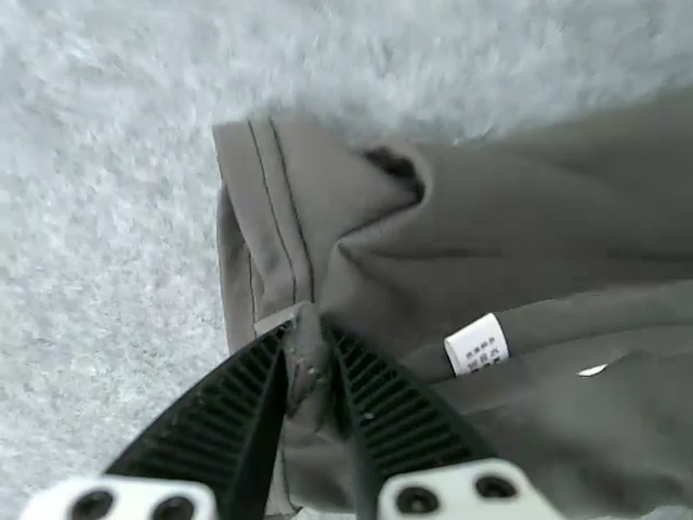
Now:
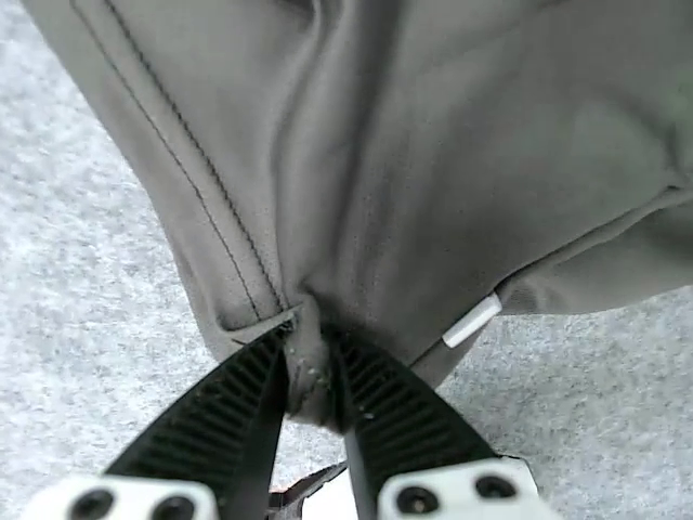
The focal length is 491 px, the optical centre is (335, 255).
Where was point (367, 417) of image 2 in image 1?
on the gripper
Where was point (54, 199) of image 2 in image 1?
[165, 370]
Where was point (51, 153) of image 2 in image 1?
[175, 341]
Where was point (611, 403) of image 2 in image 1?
out of view
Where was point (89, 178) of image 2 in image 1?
[195, 361]
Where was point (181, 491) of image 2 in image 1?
on the gripper
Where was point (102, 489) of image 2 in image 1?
on the gripper
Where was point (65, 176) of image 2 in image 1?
[179, 357]
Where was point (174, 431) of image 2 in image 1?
on the gripper
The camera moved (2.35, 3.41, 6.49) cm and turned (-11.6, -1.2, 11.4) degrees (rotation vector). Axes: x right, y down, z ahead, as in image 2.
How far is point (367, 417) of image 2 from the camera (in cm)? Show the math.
Match in image 1: it moves with the camera, so can't triangulate
Depth: about 9.3 cm
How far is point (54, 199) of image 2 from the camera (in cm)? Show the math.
Match in image 1: (165, 370)
Lens distortion: small
Corrected for the turn = (165, 370) rotated by (11.6, 1.2, -11.4) degrees = (197, 298)
Shift in x = 197 - 54 = 143 px
Pixels from centre = 197 - 335 = -138 px
Depth = (focal length * move right - pixels from centre * move ahead) / shift = (491 * 2.35 - (-138) * 6.49) / 143 = (1153.85 - (-895.62)) / 143 = 2049.47 / 143 = 14.3 cm
